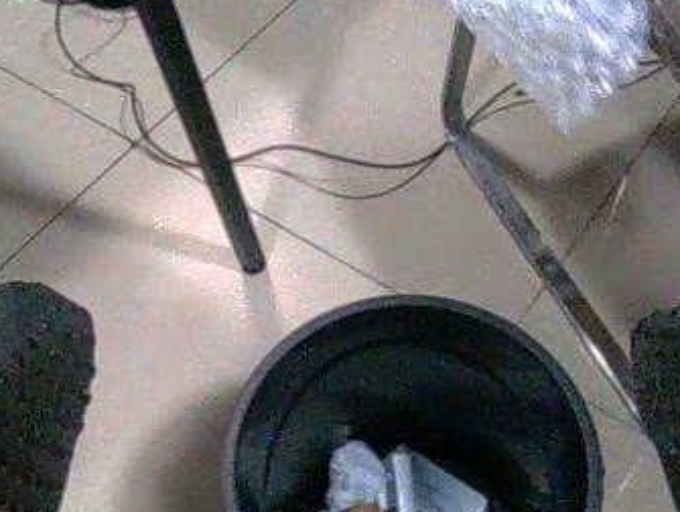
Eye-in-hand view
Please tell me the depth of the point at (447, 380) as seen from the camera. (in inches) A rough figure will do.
Estimated at 28 in.
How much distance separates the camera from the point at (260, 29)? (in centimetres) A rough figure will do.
That's 112 cm.
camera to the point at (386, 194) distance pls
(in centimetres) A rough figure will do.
96 cm, roughly.
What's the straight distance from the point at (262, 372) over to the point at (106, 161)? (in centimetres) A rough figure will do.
Roughly 53 cm in a straight line.
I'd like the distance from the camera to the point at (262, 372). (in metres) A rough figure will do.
It's 0.60 m away.
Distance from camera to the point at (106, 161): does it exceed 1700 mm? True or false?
False.
